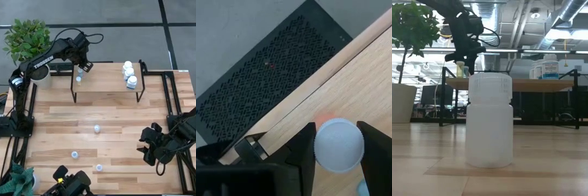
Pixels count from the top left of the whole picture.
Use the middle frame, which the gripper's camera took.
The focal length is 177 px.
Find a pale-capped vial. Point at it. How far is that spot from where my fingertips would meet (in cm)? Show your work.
Where the fingertips would meet: at (335, 130), depth ~ 11.0 cm
Pale-capped vial: at (339, 146), depth ~ 8.6 cm
Forward = object depth - fingertip depth = 8.6 - 11.0 = -2.4 cm
Right of the fingertips ~ 0.0 cm
Down from the fingertips ~ 0.4 cm
Straight-line distance = sqrt(forward**2 + right**2 + down**2) = sqrt((-2.4)**2 + 0.0**2 + 0.4**2) = 2.4 cm
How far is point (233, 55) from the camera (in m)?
1.040
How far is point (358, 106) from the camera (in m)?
0.147
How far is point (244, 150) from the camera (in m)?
0.123
